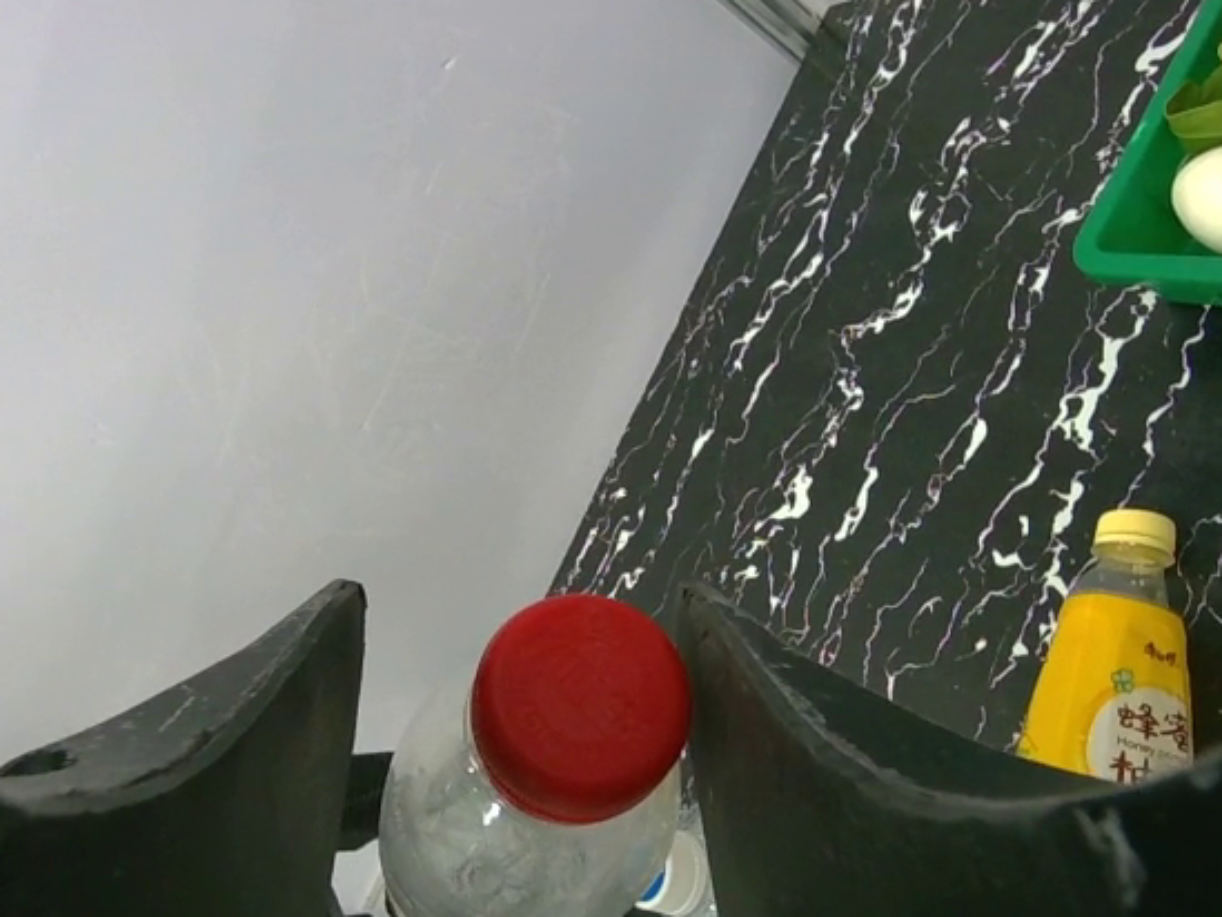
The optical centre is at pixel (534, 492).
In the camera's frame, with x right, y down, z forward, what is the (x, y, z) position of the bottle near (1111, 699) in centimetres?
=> (23.5, 8.5, 35.1)
